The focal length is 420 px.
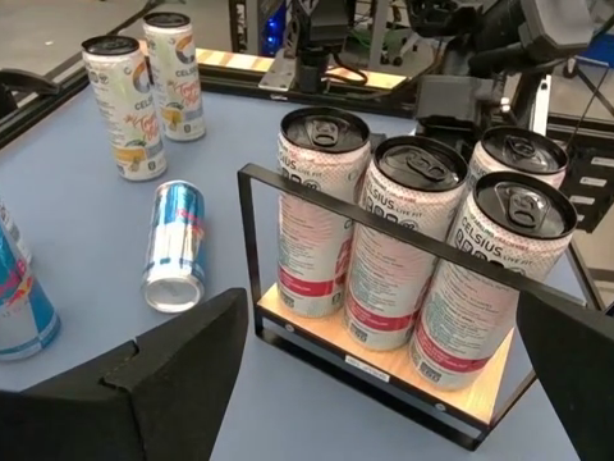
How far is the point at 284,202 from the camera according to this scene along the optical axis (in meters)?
0.263

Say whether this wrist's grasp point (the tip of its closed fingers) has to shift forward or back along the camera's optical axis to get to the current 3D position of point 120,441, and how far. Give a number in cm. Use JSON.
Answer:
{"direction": "back", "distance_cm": 5.0}

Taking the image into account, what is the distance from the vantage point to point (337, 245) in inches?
10.78

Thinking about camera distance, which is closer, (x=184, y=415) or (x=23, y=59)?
(x=184, y=415)

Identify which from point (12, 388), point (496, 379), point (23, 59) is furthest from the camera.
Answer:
point (23, 59)

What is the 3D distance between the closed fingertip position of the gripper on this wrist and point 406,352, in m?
0.216

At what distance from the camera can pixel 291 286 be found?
0.308 metres

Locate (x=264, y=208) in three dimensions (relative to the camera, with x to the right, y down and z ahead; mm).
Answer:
(-50, -27, 509)

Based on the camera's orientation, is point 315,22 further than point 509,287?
Yes

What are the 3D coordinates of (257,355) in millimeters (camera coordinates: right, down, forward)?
(-41, 107, 357)

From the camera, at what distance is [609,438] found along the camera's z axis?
70 millimetres

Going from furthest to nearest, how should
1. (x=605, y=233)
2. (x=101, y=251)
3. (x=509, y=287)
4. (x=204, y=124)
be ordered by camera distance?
(x=605, y=233) → (x=204, y=124) → (x=101, y=251) → (x=509, y=287)

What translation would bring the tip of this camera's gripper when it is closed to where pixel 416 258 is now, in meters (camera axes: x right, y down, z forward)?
(0.044, -0.004, 0.128)

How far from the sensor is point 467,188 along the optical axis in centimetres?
24.5

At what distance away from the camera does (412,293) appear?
10.29 inches

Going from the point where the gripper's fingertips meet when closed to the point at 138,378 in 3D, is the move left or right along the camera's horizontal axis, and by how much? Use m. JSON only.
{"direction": "left", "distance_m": 0.045}

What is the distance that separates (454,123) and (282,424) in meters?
0.269

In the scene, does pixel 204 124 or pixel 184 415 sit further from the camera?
pixel 204 124

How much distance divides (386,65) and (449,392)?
3.162 metres

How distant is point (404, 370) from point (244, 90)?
57.3cm

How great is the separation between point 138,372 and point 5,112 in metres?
0.751

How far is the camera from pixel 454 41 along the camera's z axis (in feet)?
1.218

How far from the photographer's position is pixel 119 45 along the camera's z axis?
0.442 m

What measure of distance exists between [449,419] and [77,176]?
49.8 centimetres

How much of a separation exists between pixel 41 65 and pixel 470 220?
334.8 centimetres

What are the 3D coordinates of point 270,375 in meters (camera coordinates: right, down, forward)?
(-0.029, 0.120, 0.343)

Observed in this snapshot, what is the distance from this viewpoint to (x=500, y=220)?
0.195 m
